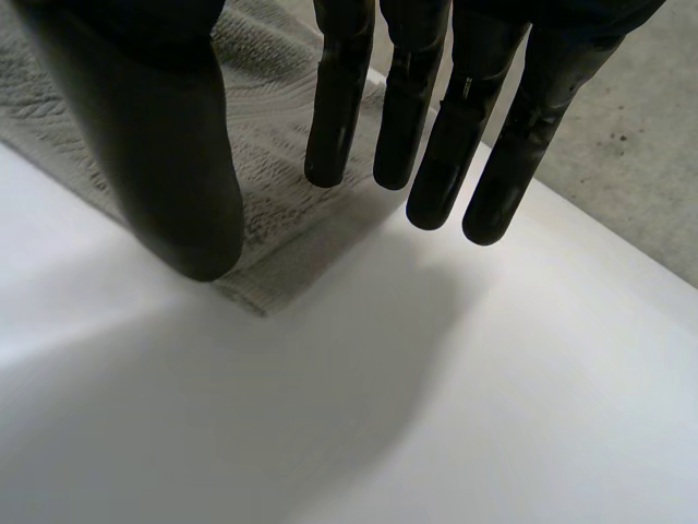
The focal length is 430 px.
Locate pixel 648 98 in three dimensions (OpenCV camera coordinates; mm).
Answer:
(291, -153, 408)

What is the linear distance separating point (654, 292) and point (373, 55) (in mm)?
417

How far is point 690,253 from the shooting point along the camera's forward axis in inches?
16.39

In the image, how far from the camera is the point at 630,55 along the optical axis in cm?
40.7

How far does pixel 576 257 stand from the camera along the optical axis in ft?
1.146

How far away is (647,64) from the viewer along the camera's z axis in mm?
402

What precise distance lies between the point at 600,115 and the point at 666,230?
0.133 meters

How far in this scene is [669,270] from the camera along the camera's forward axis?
42.8 cm

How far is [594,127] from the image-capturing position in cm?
43.7

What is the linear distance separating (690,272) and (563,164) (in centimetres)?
16.2

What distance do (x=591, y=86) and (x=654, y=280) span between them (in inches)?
7.92

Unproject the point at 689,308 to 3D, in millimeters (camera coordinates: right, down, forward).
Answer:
(295, 43, 365)

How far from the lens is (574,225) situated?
40.5 centimetres

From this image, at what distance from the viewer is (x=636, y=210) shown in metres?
0.433

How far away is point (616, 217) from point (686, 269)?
8.0 cm

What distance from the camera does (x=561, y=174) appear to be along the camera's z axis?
46.5cm

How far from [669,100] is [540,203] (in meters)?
0.151

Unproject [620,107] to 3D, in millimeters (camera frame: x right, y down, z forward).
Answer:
(272, -150, 422)
